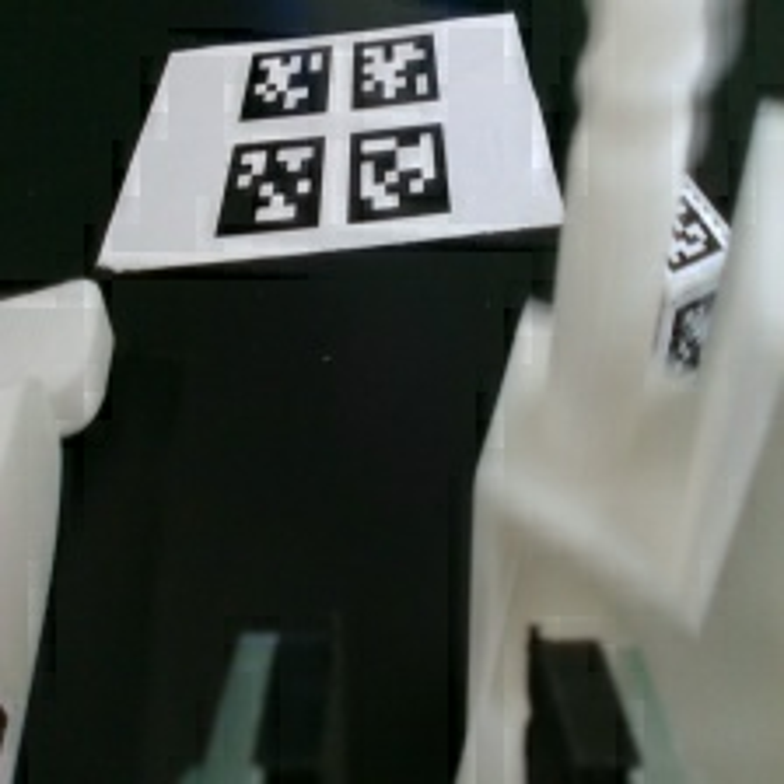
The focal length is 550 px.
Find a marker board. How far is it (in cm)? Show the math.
Position in the image: (334, 141)
Edge pixels: (130, 167), (541, 120)
Span in pixels = √((541 - 130)² + (167 - 120)²) = 414 px
Real span ≈ 21.4 cm
Distance = focal length · real span / span in pixels = 550 · 21.4 / 414 = 28.4 cm
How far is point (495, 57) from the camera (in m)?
0.323
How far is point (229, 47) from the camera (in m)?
0.349
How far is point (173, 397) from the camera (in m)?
0.212
